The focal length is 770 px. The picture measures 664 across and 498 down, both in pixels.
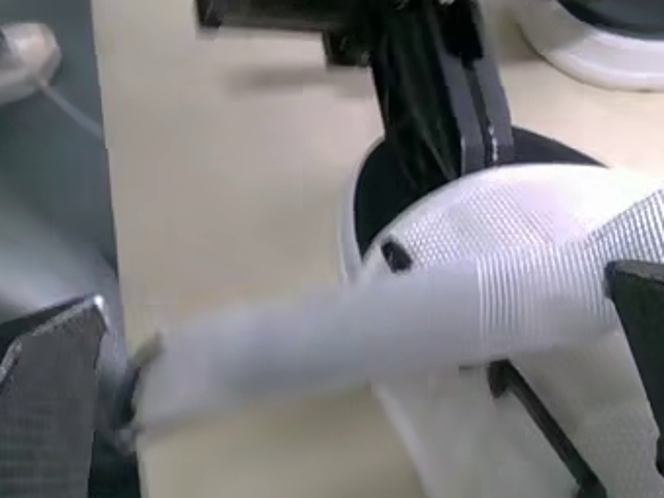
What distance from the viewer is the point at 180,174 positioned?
0.755 feet

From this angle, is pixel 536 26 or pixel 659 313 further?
pixel 536 26

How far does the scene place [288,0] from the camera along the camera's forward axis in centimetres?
21.7

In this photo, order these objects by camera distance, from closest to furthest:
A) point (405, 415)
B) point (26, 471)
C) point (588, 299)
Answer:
point (26, 471), point (588, 299), point (405, 415)

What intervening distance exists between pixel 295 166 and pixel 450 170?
0.165 feet

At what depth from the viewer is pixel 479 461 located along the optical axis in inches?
6.87

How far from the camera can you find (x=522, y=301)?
0.411 ft

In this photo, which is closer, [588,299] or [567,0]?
[588,299]

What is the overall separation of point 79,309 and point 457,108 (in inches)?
5.22

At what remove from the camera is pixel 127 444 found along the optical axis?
0.627 feet

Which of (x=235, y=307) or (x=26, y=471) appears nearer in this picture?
(x=26, y=471)

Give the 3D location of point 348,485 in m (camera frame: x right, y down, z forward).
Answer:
(0.004, 0.057, 0.184)

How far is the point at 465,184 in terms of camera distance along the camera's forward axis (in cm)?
19.4

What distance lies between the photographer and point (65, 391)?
0.290 feet

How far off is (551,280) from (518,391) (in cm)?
3.8

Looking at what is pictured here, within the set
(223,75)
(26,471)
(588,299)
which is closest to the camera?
(26,471)

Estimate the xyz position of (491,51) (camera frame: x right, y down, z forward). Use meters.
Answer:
(0.044, -0.054, 0.212)

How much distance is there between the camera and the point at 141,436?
0.188 meters

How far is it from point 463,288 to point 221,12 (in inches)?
4.72

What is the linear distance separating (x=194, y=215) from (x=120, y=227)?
2.2 centimetres

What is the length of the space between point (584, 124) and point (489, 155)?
0.058m

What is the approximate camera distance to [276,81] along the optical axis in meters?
0.251

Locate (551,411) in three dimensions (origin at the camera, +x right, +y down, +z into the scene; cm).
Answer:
(4.1, 3.1, 14.5)
